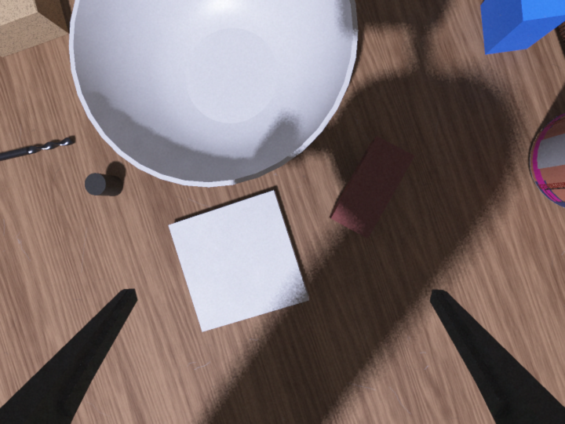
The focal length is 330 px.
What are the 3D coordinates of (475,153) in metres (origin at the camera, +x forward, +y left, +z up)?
(0.255, -0.148, 0.045)

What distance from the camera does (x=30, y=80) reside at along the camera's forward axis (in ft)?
0.946

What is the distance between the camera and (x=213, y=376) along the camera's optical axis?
0.912 feet

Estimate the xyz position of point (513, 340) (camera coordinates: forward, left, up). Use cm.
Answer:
(25.5, -17.6, -9.8)

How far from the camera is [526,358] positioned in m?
0.255

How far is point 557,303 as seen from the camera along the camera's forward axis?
25.2cm

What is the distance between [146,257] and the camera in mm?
282

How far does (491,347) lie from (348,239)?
0.176 m

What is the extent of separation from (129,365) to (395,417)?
0.223m

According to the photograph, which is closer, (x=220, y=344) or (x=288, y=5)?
(x=288, y=5)

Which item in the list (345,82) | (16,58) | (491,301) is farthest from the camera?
(16,58)

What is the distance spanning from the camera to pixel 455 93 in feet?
0.839

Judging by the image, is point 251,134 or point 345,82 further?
point 251,134

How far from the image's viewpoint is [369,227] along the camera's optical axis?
0.234 metres

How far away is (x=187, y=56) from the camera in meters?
0.270

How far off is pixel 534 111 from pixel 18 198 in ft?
1.397

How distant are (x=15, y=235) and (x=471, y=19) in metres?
0.414
